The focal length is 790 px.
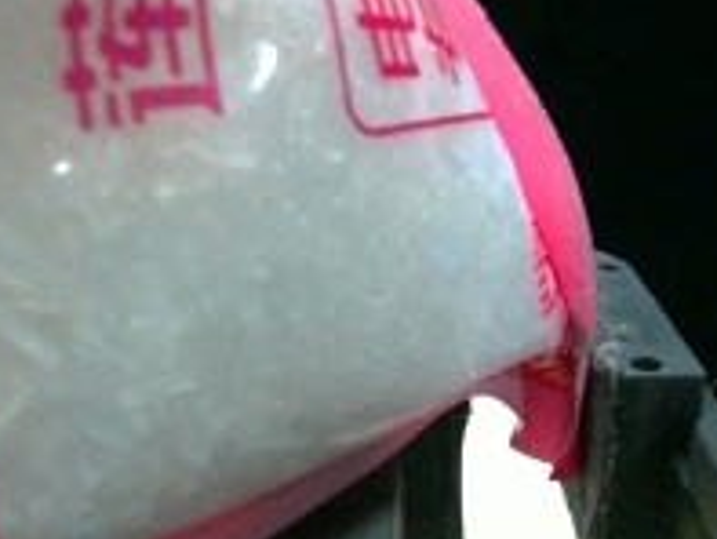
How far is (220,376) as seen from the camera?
54 mm

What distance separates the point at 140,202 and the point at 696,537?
0.060m

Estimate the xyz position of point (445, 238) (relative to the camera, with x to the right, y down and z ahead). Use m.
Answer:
(0.007, -0.003, 0.063)

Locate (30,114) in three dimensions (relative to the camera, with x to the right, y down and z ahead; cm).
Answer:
(-1.9, -0.9, 4.8)

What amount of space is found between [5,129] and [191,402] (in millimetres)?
20

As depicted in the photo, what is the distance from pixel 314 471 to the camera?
0.063m

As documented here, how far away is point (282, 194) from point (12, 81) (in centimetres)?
1.7

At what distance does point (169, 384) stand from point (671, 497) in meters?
0.053

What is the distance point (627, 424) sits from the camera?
7.6cm

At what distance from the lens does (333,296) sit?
0.058 metres

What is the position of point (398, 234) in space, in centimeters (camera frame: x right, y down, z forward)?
(0.3, -0.3, 6.0)

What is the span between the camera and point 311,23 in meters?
0.055

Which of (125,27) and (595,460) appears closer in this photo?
(125,27)

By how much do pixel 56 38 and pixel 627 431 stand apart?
6.1cm

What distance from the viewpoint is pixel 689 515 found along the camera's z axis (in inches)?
2.95

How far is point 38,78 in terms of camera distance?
0.158ft

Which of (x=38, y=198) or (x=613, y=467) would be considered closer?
(x=38, y=198)

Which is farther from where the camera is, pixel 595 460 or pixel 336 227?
pixel 595 460

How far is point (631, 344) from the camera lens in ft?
0.268

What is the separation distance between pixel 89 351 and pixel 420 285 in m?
0.025

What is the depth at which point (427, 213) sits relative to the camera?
6.2 centimetres
